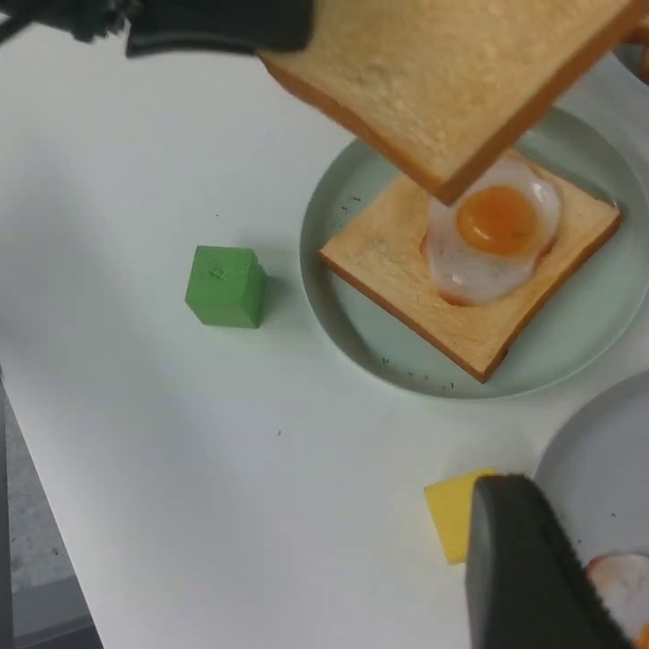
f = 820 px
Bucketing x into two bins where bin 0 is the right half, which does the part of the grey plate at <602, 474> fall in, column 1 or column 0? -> column 0
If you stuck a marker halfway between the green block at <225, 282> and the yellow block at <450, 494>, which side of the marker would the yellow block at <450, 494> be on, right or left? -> right
